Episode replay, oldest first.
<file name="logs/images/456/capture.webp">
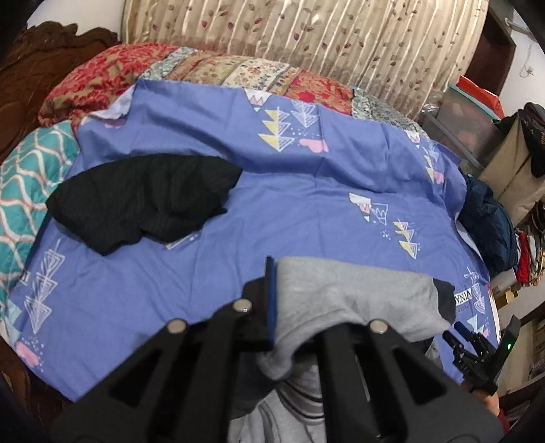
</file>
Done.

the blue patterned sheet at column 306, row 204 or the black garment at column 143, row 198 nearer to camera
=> Going with the black garment.
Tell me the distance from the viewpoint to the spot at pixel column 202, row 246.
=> 354 mm from the camera.
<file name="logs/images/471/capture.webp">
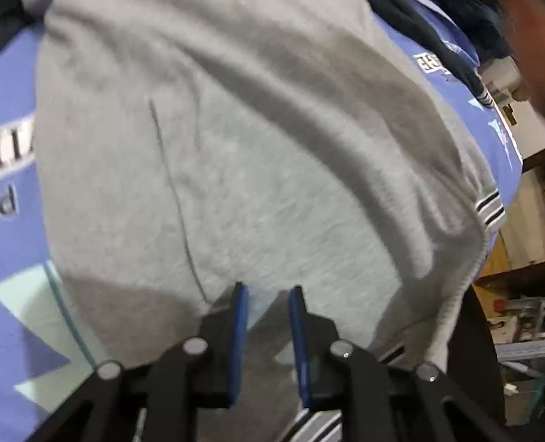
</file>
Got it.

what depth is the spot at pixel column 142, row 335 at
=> 118 mm or so.
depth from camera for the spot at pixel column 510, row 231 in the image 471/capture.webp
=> Its depth is about 1144 mm.
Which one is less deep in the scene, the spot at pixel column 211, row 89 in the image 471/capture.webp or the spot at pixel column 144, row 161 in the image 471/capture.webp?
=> Should be the spot at pixel column 144, row 161 in the image 471/capture.webp.
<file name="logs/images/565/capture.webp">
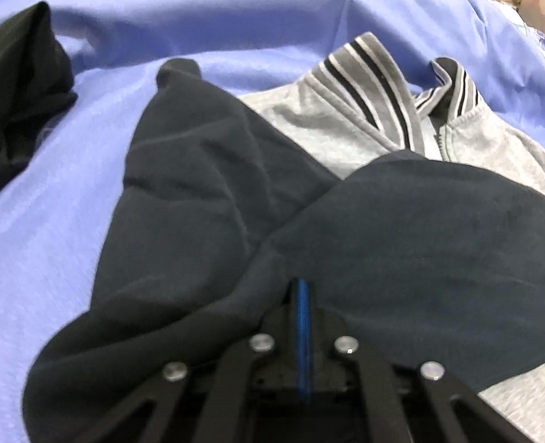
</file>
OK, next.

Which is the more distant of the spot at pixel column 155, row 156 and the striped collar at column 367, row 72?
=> The striped collar at column 367, row 72 is more distant.
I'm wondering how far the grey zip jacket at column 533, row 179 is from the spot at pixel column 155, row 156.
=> They're about 297 mm apart.
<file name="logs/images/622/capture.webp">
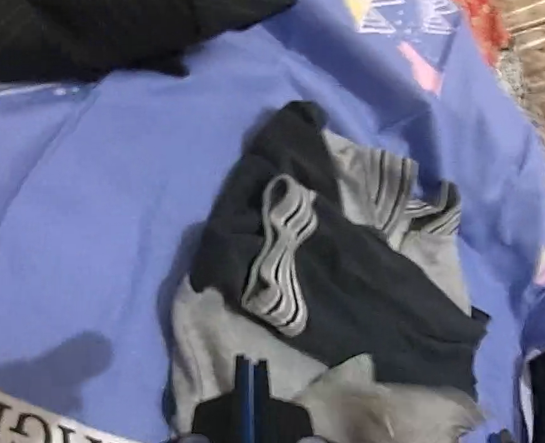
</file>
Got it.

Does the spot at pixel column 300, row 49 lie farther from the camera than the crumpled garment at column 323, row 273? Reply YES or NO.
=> YES.
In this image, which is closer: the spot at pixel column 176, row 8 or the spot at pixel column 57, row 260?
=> The spot at pixel column 57, row 260, by the look of it.
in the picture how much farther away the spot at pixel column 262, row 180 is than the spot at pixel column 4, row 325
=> Looks like 123 mm.
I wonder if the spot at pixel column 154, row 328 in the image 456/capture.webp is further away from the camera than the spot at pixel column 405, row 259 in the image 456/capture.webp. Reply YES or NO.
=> NO.
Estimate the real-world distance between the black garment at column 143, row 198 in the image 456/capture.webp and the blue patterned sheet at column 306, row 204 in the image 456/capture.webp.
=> Looks like 358 mm.
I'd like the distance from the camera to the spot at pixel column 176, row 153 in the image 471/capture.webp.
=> Looks like 147 mm.
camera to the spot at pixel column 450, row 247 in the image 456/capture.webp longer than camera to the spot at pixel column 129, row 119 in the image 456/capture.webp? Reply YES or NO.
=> YES.
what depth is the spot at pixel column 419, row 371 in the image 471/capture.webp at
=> Approximately 65 mm.
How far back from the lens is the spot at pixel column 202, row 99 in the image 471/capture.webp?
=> Approximately 159 mm.
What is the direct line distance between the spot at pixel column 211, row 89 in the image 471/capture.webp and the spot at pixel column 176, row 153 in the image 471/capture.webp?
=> approx 49 mm
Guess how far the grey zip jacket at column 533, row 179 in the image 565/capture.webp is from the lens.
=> About 167 mm.
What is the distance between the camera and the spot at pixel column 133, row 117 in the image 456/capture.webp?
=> Looks like 441 mm.
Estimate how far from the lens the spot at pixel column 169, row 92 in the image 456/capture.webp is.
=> 460 mm or so.
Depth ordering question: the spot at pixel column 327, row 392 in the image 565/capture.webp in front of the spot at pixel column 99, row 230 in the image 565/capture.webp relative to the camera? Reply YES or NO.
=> YES.
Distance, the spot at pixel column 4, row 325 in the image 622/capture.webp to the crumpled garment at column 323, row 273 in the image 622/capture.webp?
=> Roughly 230 mm in a straight line.
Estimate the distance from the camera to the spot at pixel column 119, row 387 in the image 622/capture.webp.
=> The spot at pixel column 119, row 387 in the image 622/capture.webp sits about 179 mm away.
